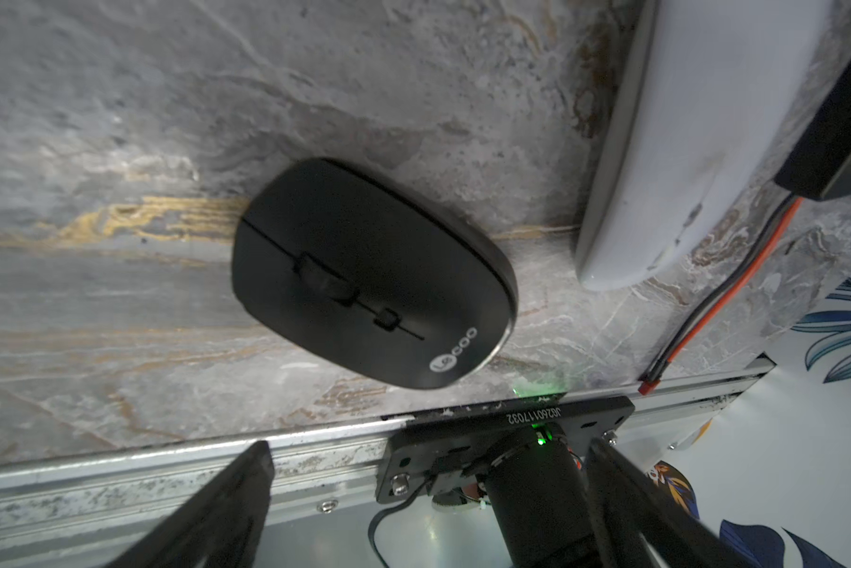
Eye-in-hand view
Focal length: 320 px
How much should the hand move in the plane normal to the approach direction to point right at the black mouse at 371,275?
1.8cm to the left, 4.8cm up
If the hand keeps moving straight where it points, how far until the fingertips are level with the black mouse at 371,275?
1.7cm
